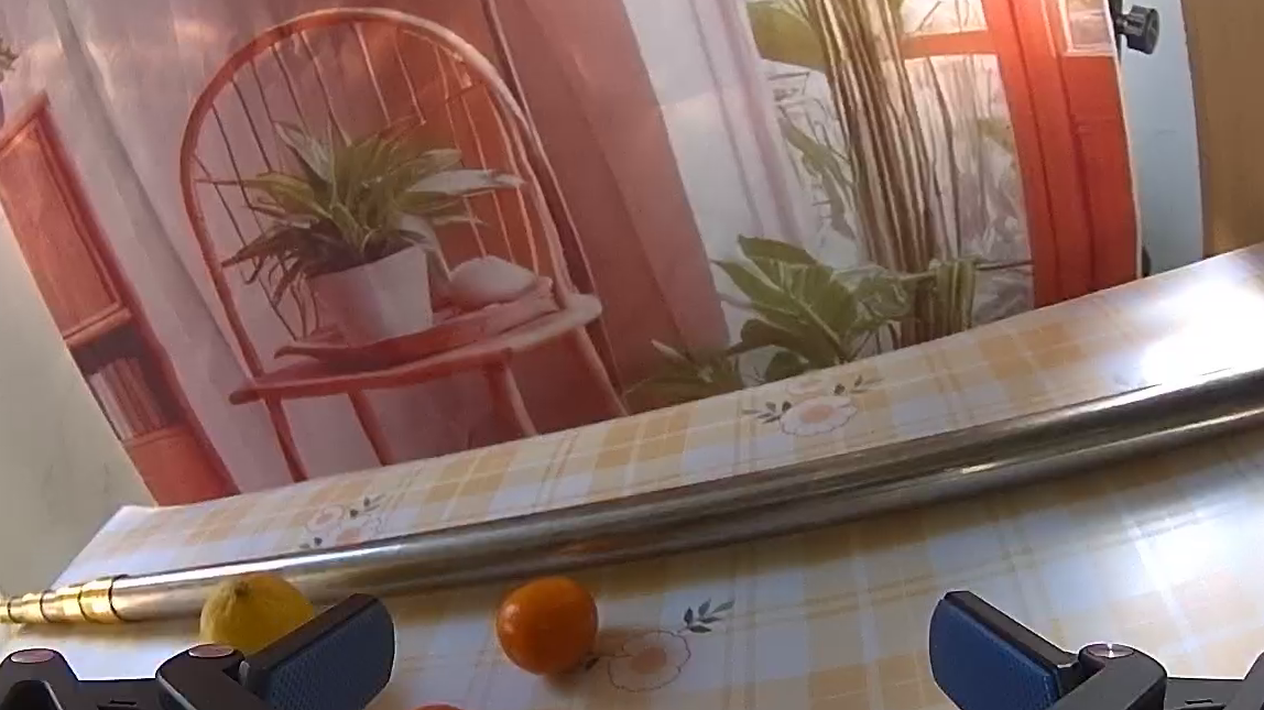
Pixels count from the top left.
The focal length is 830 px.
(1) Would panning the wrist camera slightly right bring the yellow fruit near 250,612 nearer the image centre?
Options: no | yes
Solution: no
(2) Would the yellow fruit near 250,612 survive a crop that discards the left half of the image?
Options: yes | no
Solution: no
